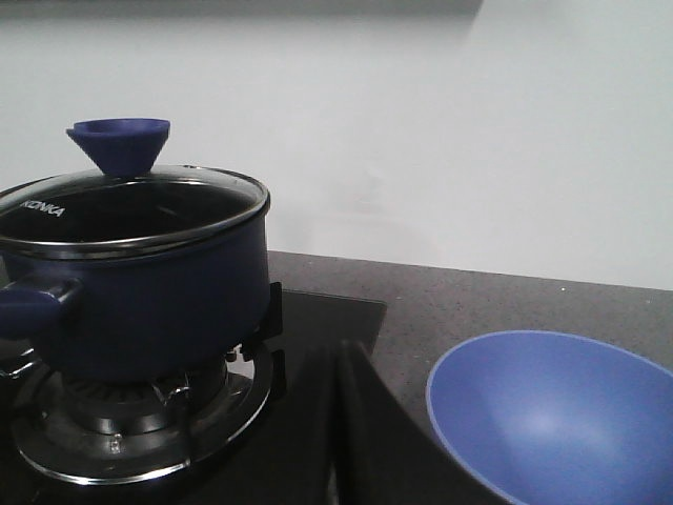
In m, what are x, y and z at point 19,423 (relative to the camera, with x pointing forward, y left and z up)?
(0.343, 0.212, -0.120)

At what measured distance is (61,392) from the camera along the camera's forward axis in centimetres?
36.7

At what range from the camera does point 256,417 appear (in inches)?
13.96

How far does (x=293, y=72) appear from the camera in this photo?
1.819ft

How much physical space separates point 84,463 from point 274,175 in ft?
1.199

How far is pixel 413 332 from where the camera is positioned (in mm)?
469

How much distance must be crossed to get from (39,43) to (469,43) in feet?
1.561

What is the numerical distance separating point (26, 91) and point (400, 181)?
45.1 centimetres

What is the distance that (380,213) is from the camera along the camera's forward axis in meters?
0.598

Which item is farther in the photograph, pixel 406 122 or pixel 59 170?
pixel 59 170

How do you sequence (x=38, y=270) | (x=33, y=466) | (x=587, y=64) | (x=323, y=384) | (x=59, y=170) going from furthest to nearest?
1. (x=59, y=170)
2. (x=587, y=64)
3. (x=33, y=466)
4. (x=38, y=270)
5. (x=323, y=384)

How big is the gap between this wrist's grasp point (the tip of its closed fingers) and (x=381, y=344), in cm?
34.2

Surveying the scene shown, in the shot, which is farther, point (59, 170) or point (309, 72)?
point (59, 170)

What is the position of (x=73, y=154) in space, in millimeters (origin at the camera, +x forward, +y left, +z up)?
(632, 326, 106)

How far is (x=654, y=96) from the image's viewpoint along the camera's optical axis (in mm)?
506

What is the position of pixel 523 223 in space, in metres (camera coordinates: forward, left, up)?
(0.575, -0.203, 0.020)

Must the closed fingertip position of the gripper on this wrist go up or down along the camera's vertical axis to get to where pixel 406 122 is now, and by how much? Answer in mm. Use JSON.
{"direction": "up", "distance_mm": 160}

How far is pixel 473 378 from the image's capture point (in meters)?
0.322

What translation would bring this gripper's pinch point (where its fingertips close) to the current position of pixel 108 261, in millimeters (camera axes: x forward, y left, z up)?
(146, 118, 22)

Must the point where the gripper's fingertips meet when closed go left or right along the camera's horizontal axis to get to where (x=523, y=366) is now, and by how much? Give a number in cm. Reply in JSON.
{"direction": "right", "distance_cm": 11.8}

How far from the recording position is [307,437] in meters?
0.077

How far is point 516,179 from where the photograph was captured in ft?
1.829

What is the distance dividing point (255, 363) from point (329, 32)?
13.48 inches

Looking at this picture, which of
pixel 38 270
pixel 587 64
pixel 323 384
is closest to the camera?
pixel 323 384

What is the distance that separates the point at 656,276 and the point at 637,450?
32.8 centimetres

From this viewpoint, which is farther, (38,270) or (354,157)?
(354,157)
